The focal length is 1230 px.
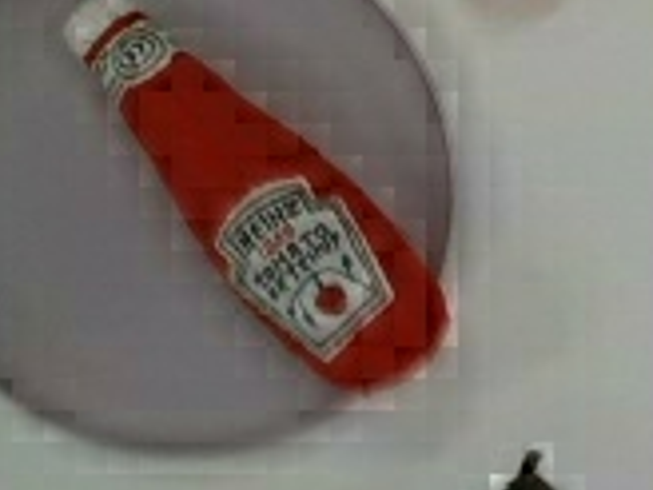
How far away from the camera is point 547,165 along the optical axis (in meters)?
0.57

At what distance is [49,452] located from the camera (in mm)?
588

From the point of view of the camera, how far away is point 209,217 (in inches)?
20.68

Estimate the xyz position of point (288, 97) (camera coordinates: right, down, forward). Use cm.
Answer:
(-1.7, -6.7, 56.9)

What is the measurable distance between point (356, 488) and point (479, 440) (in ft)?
0.20

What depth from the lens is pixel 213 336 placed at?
0.58 metres

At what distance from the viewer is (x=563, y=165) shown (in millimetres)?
565

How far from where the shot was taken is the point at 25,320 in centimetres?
58.2

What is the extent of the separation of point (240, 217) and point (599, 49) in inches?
7.33

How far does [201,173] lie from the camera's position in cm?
52.9

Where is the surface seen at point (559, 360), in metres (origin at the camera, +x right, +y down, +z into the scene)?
(0.108, 0.054, 0.561)

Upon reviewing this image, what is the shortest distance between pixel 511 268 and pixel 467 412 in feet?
0.23

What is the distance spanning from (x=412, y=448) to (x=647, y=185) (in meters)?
0.16

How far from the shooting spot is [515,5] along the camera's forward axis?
576mm

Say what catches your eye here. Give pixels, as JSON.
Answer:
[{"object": "plate", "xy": [5, 264]}]
